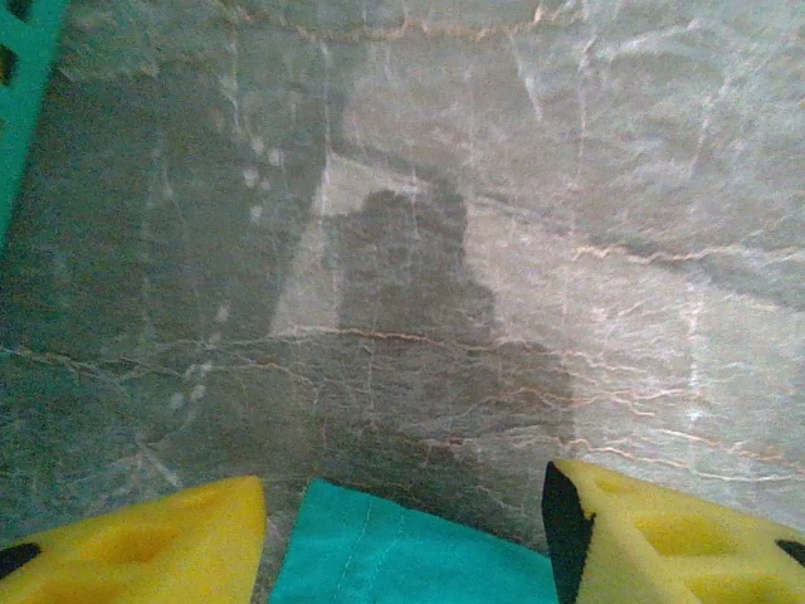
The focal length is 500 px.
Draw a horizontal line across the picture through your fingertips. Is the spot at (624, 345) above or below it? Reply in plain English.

In the picture, the spot at (624, 345) is above the fingertips.

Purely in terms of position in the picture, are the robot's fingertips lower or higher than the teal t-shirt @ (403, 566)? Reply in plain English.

In the picture, the robot's fingertips appear higher than the teal t-shirt @ (403, 566).

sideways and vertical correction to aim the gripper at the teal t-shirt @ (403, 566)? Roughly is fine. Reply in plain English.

Shift it 0 centimetres to the right and 3 centimetres down.

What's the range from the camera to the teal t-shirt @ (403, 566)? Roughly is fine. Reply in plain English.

11 centimetres.

